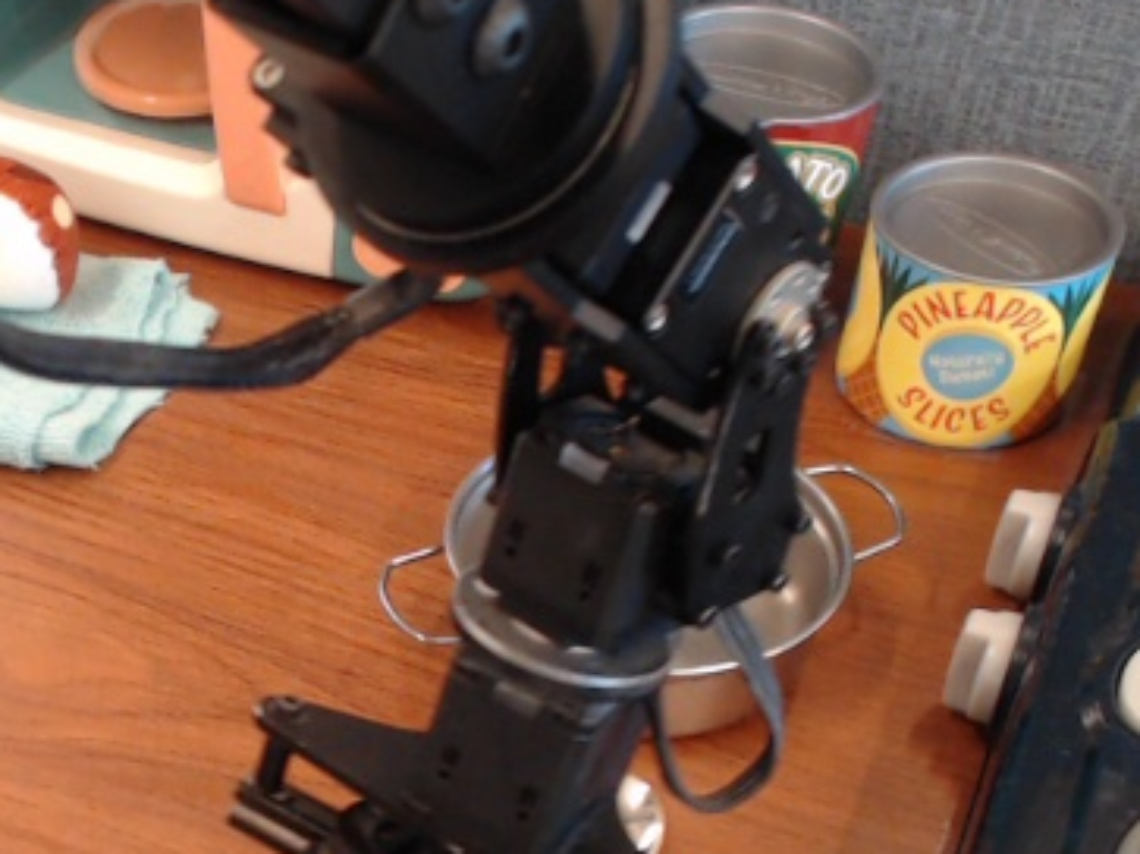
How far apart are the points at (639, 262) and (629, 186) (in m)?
0.042
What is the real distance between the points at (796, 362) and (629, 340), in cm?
4.6
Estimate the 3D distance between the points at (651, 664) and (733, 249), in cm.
8.2
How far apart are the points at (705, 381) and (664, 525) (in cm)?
3.1
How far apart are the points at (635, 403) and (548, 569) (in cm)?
3.7
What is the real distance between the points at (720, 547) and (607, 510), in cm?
2.0
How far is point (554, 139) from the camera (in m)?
0.221
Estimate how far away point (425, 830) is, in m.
0.354
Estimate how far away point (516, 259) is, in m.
0.245
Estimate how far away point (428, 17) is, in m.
0.199
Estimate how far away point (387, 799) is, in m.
0.358
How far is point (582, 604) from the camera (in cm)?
31.9
